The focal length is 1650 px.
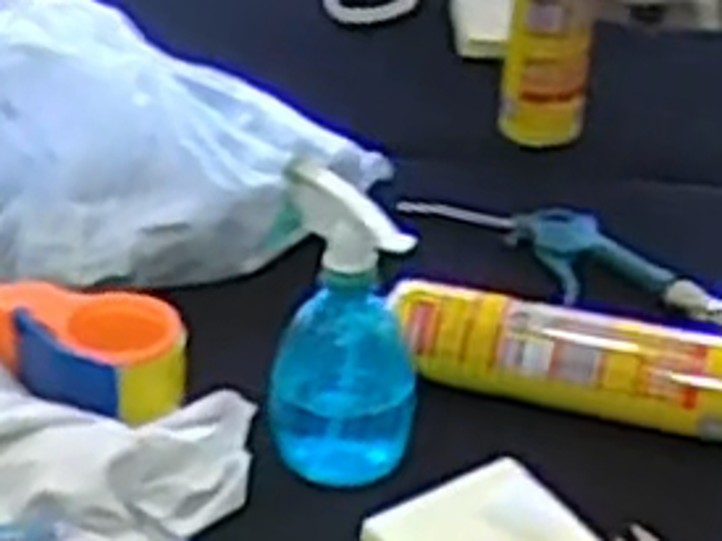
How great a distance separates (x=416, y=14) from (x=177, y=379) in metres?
0.656

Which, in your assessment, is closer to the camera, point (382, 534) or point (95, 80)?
point (382, 534)

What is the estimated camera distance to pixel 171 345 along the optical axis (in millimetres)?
1036

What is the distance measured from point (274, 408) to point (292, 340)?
51mm

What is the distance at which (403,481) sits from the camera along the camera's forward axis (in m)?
1.046

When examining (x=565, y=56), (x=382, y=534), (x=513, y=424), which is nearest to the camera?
(x=382, y=534)

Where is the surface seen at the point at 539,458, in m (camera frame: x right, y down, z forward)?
(0.115, 0.123, 1.098)

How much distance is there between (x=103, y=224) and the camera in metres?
1.199

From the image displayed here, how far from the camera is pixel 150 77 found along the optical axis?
1187 millimetres

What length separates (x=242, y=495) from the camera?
0.998m

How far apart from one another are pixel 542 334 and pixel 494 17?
503mm

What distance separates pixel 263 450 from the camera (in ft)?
3.375

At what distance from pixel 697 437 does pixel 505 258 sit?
0.255 meters

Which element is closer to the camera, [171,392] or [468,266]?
[171,392]

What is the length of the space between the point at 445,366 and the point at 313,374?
112mm

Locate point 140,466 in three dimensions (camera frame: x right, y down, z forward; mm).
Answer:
(-133, 118, 990)

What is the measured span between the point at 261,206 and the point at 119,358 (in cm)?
19.5

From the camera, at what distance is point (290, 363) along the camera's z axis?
3.306 ft

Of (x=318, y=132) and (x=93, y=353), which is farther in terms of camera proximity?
(x=318, y=132)

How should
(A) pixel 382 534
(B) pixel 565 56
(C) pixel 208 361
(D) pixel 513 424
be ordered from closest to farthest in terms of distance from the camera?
(A) pixel 382 534 → (D) pixel 513 424 → (C) pixel 208 361 → (B) pixel 565 56

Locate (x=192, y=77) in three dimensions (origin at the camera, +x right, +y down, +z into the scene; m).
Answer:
(-0.125, -0.144, 1.234)

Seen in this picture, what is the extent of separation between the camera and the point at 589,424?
108.6 centimetres

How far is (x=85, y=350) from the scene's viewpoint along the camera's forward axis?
3.444 ft
